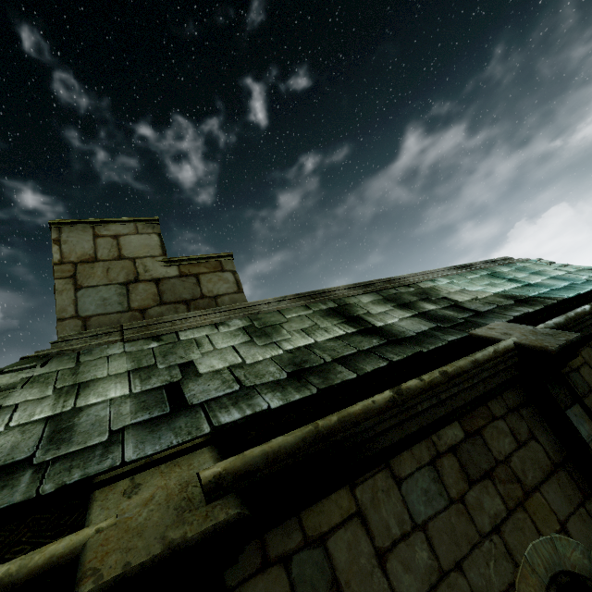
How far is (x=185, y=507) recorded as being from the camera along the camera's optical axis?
1.53 meters

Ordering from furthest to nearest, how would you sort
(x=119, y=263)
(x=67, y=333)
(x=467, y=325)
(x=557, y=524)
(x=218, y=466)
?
(x=119, y=263) > (x=467, y=325) > (x=67, y=333) > (x=557, y=524) > (x=218, y=466)

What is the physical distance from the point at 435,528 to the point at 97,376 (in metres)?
2.95

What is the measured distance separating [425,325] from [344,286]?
1.62 meters

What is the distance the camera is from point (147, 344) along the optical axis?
3105 millimetres

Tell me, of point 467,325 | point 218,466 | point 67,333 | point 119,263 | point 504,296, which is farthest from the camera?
point 504,296

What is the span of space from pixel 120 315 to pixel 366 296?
3401mm

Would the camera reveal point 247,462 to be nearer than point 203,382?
Yes

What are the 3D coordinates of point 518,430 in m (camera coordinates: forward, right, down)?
(2.80, 2.10, 1.27)

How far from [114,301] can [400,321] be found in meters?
3.65

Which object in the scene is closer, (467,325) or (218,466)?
(218,466)

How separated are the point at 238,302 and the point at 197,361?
1.46 metres

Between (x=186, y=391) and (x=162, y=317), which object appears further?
(x=162, y=317)

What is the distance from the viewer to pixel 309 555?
1754 millimetres

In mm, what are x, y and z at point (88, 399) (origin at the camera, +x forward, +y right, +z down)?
(2373, -1665, 827)

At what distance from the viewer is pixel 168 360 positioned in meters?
2.90

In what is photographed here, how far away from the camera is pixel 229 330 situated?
348cm

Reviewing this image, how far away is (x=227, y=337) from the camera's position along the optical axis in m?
3.35

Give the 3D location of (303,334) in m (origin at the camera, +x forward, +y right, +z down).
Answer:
(3.50, 0.09, 0.45)

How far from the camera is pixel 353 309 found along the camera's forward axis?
419cm

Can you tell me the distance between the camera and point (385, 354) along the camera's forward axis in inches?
119

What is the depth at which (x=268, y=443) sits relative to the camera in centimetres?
179

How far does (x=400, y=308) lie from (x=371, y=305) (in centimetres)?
41
